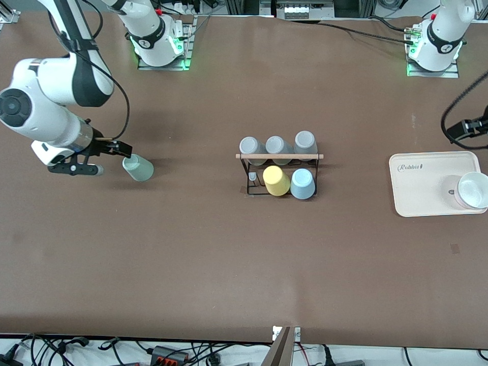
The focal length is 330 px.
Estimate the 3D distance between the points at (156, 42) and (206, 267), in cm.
80.8
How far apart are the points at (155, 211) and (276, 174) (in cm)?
44.3
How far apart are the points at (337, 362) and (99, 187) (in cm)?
93.8
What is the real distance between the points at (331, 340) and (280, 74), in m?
0.922
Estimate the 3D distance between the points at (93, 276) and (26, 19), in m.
1.116
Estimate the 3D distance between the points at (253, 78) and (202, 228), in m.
0.591
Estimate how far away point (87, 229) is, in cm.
106.7
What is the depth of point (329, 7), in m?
2.238
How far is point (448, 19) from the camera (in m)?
1.052
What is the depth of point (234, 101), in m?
1.226
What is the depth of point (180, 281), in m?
1.014
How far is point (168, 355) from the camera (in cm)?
92.6
